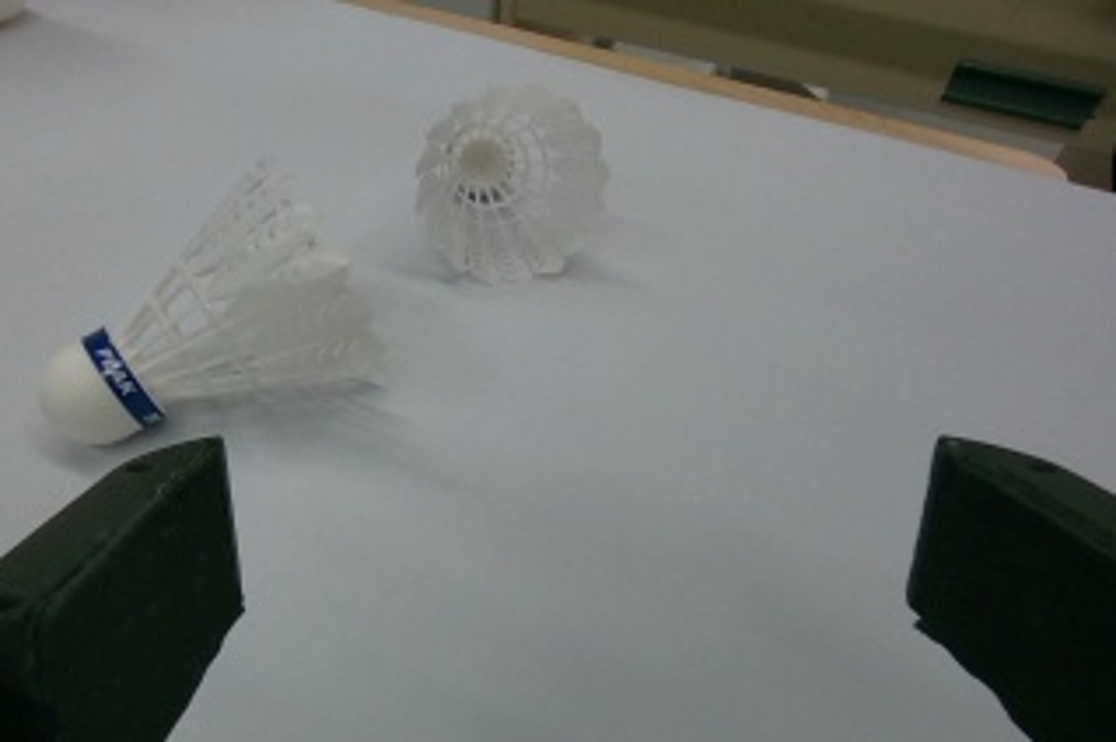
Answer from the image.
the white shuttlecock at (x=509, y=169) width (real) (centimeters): 6.0
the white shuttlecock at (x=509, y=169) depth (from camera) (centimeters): 25.2
